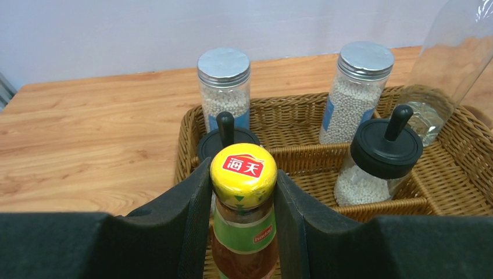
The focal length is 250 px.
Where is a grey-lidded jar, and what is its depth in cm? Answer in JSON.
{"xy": [223, 64], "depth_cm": 26.5}
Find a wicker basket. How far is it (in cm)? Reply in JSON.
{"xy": [447, 189], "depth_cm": 32.5}
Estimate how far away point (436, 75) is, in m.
0.289
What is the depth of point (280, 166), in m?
0.330
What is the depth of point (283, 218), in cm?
10.7
